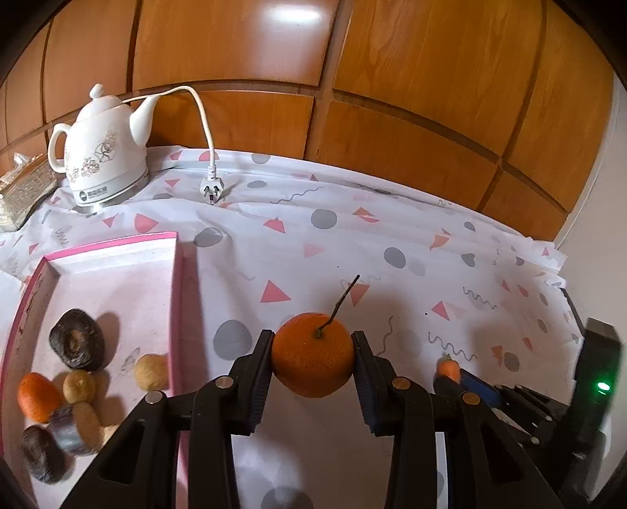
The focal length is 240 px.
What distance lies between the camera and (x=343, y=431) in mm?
136

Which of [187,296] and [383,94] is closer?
[187,296]

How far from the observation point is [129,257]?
0.617 feet

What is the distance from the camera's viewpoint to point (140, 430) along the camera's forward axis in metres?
0.05

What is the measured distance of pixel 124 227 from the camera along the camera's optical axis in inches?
8.66

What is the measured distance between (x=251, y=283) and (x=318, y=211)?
127mm

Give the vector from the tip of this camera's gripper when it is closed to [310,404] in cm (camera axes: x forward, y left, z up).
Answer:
(1.5, 0.0, -5.5)

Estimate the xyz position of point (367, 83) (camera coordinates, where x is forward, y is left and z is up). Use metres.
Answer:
(0.292, -0.092, 0.306)

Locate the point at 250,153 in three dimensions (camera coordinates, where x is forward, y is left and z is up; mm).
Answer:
(352, 99, 195)

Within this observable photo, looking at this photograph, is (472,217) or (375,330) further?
(472,217)

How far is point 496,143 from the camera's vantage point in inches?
12.75

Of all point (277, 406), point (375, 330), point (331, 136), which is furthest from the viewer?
point (331, 136)

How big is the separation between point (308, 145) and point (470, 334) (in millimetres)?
385

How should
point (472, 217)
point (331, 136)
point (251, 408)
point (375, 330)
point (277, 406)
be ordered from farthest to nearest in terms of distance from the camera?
point (472, 217)
point (331, 136)
point (375, 330)
point (277, 406)
point (251, 408)

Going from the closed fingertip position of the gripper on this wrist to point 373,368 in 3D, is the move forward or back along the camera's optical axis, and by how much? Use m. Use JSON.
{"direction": "back", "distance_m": 0.043}

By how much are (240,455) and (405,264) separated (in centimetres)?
26.7

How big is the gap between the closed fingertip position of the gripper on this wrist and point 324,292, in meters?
0.10

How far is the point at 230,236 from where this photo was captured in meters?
0.25

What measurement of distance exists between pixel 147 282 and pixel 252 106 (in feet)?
1.07

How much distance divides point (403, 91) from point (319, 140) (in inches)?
6.97

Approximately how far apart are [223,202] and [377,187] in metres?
0.26

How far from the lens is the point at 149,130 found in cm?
26.2

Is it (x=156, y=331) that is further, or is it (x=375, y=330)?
(x=375, y=330)

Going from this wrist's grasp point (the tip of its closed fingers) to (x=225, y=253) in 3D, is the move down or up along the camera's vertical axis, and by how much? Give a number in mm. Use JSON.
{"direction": "up", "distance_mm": 53}

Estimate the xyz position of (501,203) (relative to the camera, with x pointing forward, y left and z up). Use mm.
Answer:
(413, -444, 162)

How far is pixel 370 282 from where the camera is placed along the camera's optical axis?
25.2cm

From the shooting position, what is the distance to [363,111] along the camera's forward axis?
13.06 inches
